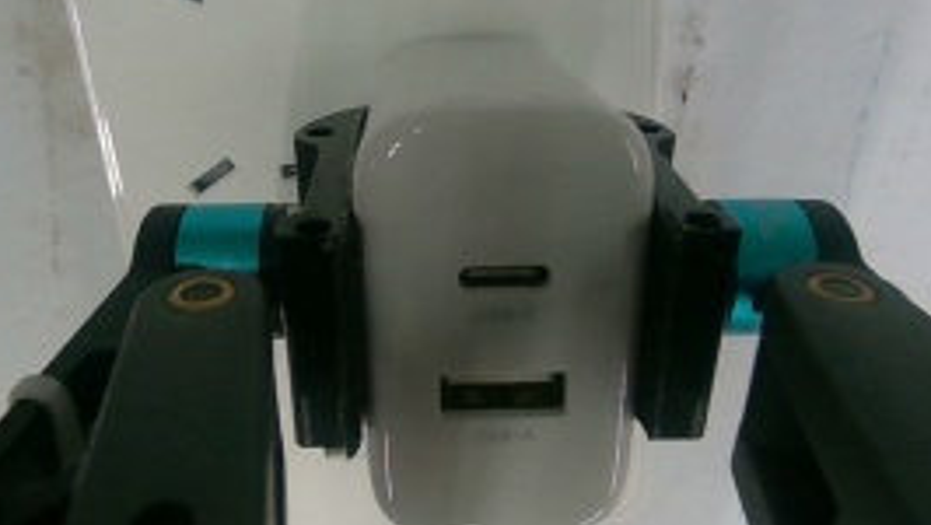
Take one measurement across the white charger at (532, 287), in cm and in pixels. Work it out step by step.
Actual size: about 3.0 cm
Endpoints: (365, 287), (638, 287)
Size in the image = 638 - 365 = 273 px
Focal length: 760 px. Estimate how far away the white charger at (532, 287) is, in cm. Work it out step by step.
Depth = focal length * actual size / size in the image = 760 * 3.0 / 273 = 8.4 cm
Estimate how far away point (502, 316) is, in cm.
8.2
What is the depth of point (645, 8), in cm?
11.2
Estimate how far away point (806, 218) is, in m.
0.080
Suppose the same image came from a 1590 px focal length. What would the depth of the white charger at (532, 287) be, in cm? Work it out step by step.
Depth = focal length * actual size / size in the image = 1590 * 3.0 / 273 = 17.5 cm
